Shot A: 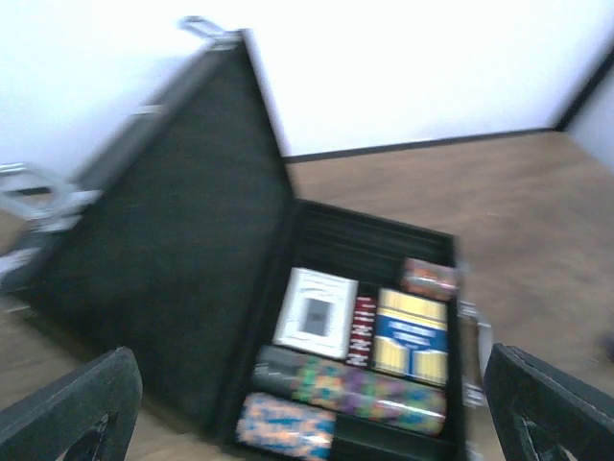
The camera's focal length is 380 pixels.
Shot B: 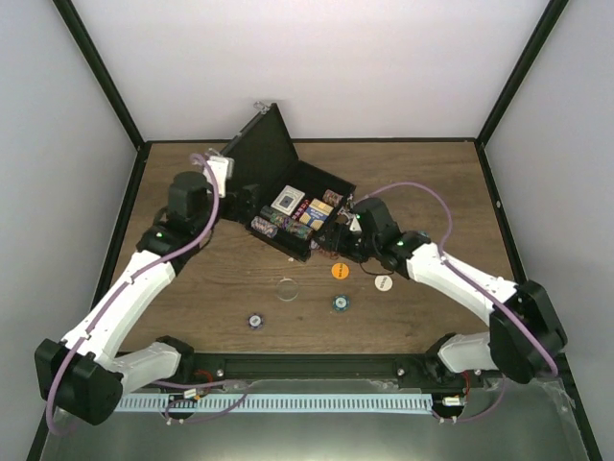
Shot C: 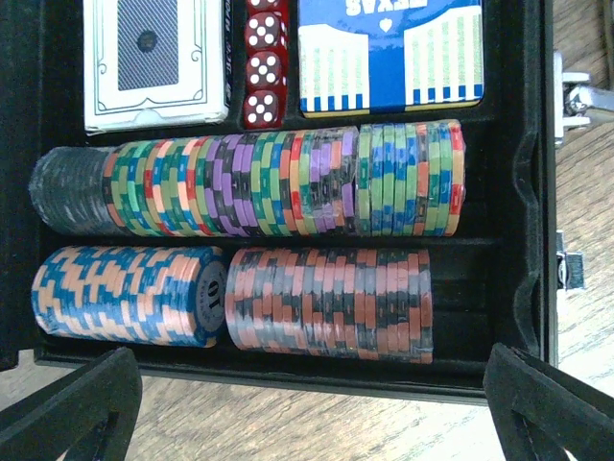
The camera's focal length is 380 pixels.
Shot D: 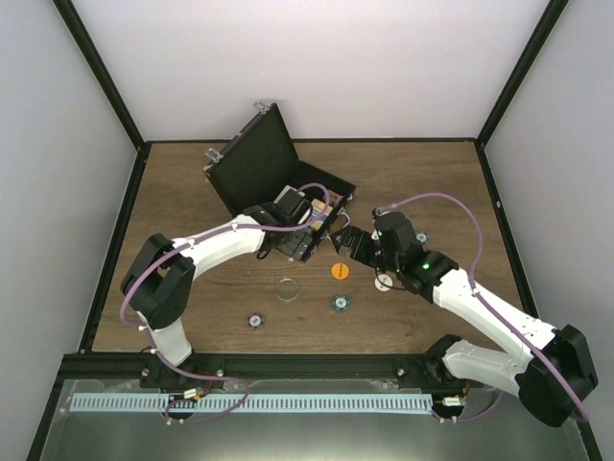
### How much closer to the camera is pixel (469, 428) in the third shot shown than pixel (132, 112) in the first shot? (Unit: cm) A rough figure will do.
30 cm.

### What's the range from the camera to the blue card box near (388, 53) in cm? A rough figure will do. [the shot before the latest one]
About 14 cm.

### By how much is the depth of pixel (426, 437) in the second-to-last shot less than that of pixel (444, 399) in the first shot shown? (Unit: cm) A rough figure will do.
19 cm.

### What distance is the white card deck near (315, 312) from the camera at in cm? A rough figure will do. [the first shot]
About 38 cm.

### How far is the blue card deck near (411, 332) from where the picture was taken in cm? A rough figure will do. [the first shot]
About 38 cm.

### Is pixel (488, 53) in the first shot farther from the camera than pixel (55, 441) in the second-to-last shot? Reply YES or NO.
YES.

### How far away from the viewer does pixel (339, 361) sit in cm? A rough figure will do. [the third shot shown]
About 14 cm.

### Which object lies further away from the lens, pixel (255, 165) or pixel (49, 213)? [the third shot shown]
Pixel (49, 213).

